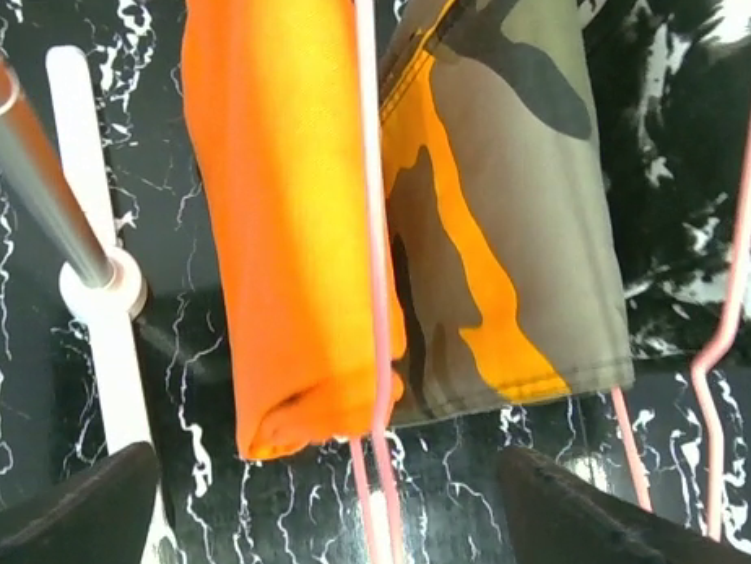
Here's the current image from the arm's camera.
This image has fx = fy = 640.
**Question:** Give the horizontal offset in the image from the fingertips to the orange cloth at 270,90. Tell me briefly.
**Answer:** 1.1 in left.

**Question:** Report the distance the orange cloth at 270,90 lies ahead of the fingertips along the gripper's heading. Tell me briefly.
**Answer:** 6.6 in ahead.

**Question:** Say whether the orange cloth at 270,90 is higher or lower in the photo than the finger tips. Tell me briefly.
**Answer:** In the photo, the orange cloth at 270,90 appears higher than the finger tips.

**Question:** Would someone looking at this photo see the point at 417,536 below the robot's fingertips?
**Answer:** Yes.

